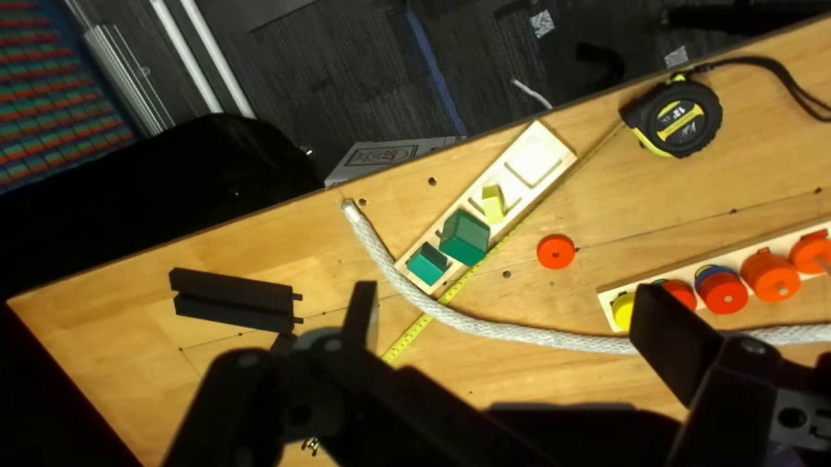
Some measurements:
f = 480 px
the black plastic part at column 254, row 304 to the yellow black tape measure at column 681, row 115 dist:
49.5 centimeters
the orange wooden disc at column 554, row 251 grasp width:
3.7 centimeters
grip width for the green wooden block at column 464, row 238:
4.9 centimeters
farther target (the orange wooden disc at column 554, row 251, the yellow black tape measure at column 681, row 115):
the orange wooden disc
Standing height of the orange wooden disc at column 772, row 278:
4.2 centimeters
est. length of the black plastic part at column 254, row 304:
15.1 centimeters
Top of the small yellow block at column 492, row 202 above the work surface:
2.8 centimeters
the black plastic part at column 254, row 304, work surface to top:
1.7 centimeters
